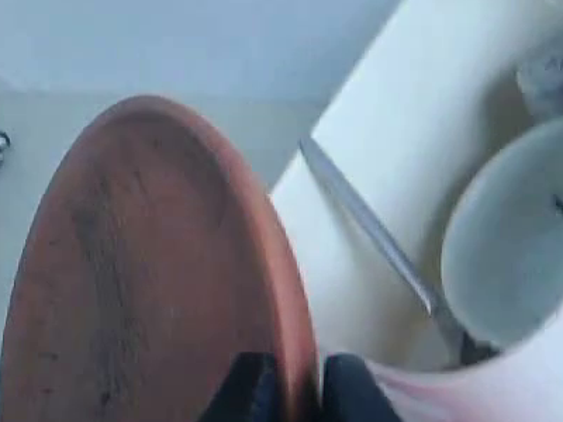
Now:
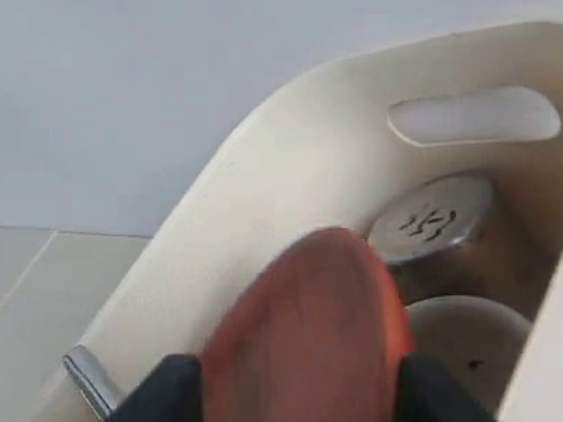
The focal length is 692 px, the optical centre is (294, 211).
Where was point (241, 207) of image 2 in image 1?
[413, 50]
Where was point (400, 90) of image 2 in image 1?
out of view
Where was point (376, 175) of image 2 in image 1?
[515, 30]
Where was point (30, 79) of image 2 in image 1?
out of view
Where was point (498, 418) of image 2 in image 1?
on the gripper
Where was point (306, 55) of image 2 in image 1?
out of view
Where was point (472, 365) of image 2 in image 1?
out of view
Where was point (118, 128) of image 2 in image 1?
out of view
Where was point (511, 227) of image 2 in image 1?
out of view
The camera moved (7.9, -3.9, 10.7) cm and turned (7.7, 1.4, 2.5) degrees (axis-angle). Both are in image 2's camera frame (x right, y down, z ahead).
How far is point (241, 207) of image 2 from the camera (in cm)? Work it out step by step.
In image 1: (413, 50)
Lens distortion: small
With the camera's turn undone = (413, 50) rotated by (-7.7, -1.4, -2.5) degrees = (388, 142)
Parallax in x = 388 − 241 = 147 px
Pixels from centre = 388 − 294 = 94 px
Depth = (focal length × move right − pixels from centre × move ahead) ÷ parallax = (692 × 7.9 − 94 × 10.7) ÷ 147 = (5466.8 − 1005.8) ÷ 147 = 4461 ÷ 147 = 30.3 cm
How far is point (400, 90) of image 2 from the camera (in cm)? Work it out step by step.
In image 1: out of view, so can't triangulate
Depth ≈ 27.6 cm
